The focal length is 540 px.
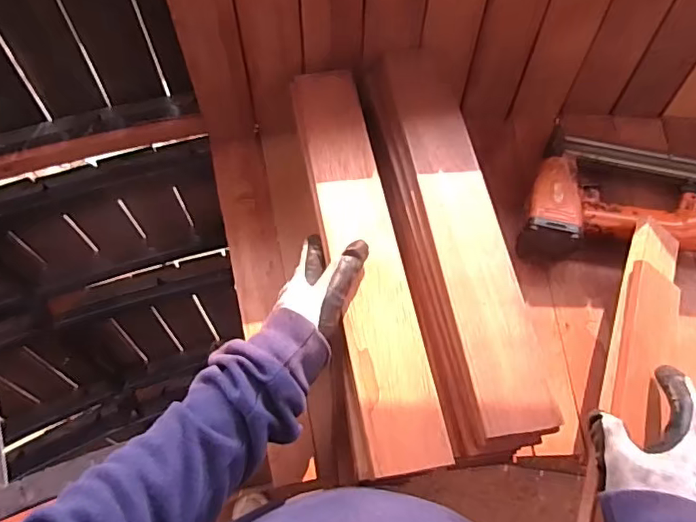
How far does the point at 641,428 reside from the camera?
48.0 centimetres

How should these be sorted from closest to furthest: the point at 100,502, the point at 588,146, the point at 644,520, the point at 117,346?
the point at 100,502
the point at 644,520
the point at 588,146
the point at 117,346

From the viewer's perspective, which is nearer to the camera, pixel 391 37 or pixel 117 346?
pixel 391 37

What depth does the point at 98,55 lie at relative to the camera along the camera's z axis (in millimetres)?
618

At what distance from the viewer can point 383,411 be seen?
0.437 metres

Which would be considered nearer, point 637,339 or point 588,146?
point 637,339

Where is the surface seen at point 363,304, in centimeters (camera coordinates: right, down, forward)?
(1.3, 3.9, 48.0)

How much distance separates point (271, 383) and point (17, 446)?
0.900 metres

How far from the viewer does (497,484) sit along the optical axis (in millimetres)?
1284

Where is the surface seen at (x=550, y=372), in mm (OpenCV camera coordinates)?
(210, 116, 571)

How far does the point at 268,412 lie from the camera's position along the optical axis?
415mm

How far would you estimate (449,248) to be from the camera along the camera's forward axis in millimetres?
510

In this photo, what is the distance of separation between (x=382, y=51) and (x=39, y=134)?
1.397ft

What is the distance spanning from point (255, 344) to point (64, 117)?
43.8 cm

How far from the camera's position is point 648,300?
52.1 cm

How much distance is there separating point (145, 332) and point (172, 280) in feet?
0.726

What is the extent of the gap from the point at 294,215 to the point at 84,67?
1.006ft

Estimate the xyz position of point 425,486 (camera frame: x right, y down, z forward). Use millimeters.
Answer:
(183, 535, 1282)

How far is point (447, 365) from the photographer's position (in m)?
0.493

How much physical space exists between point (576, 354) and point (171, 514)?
425mm

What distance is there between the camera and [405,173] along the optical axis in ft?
1.820

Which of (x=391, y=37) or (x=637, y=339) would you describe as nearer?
(x=637, y=339)

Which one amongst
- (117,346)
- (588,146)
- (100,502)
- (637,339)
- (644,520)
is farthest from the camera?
(117,346)
